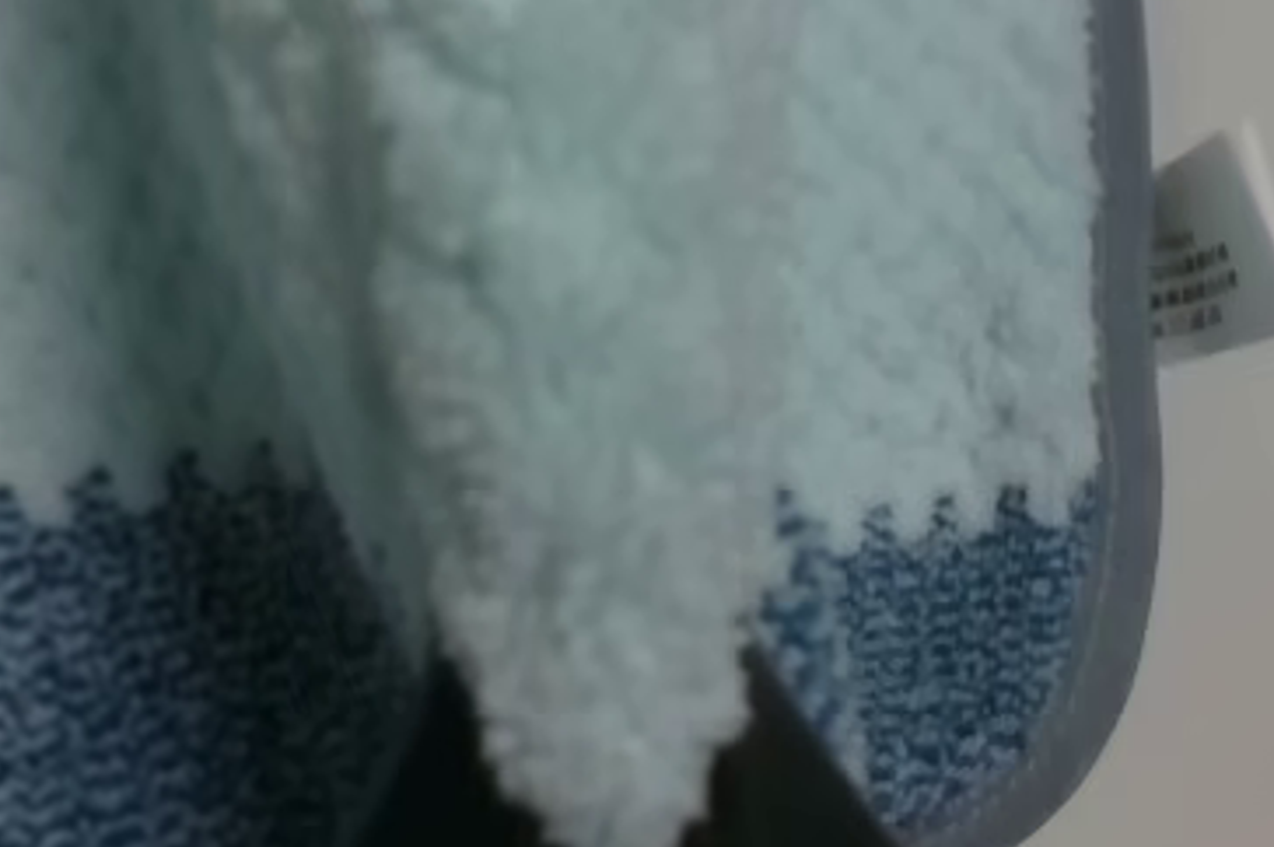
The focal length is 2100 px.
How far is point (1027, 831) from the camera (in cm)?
20.5
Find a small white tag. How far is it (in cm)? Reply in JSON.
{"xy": [1223, 264], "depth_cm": 20.2}
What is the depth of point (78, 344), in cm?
16.6
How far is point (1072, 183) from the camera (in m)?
0.203
